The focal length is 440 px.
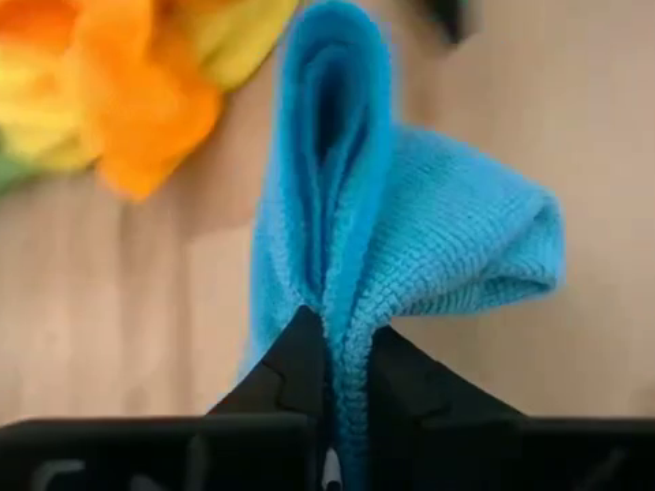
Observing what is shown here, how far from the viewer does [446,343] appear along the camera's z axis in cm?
17.3

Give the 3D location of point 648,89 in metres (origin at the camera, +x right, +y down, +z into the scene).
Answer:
(0.111, -0.054, 0.159)

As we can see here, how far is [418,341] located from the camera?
17.8 centimetres

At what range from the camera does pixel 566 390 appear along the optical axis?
0.510 ft

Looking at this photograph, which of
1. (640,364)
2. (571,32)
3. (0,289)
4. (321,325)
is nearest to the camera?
(321,325)

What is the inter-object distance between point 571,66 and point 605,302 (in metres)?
0.087

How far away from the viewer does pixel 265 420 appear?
3.6 centimetres

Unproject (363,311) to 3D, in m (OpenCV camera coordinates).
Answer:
(0.007, 0.013, 0.085)

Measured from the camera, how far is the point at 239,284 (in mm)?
216

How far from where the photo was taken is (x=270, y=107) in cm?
22.4

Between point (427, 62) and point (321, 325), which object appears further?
point (427, 62)

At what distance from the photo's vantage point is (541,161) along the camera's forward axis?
16.9 centimetres

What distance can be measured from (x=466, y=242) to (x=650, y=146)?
110 millimetres

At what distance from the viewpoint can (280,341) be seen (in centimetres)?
8.4

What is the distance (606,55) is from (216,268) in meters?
0.185

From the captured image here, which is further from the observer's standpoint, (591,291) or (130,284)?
(130,284)

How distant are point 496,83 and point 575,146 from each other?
39 millimetres

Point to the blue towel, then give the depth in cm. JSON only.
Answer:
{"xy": [333, 307], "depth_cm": 8.7}
